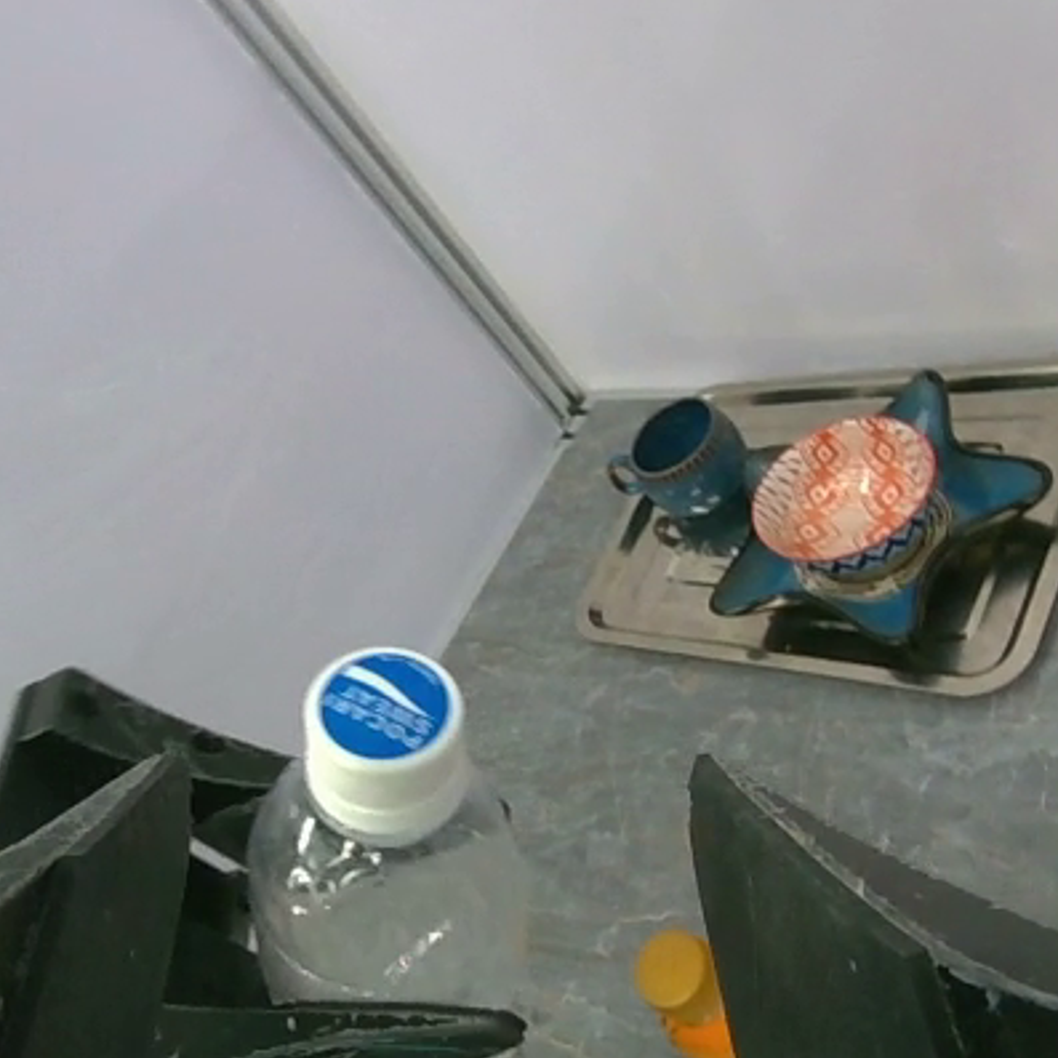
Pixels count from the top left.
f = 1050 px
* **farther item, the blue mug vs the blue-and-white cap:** blue mug
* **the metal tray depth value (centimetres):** 67.7
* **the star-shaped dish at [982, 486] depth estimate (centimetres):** 64.5
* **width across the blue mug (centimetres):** 9.3
